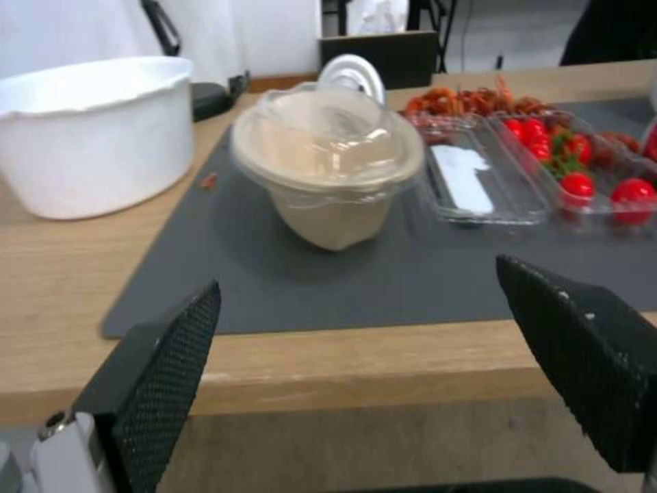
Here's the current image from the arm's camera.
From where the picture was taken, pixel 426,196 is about 30.1cm away.
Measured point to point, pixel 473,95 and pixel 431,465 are 75.9cm apart.
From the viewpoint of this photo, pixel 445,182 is 33.5cm away.
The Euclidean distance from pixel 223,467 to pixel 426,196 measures 90.6cm.
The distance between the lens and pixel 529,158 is 32.4cm.
